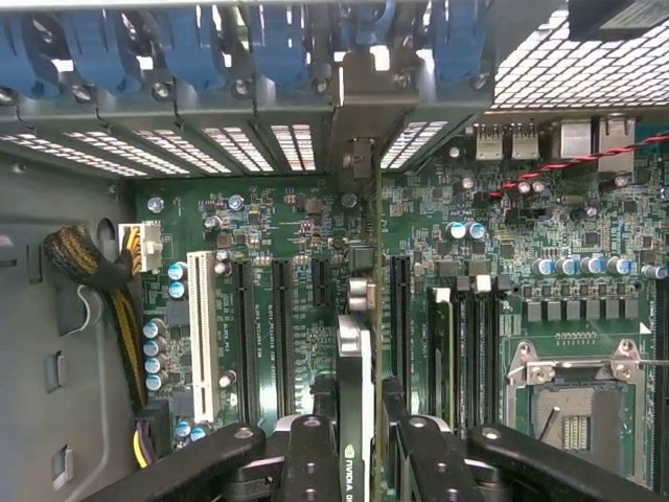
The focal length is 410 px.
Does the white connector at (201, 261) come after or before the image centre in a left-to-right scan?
Before.
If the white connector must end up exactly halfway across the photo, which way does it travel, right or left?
Right.
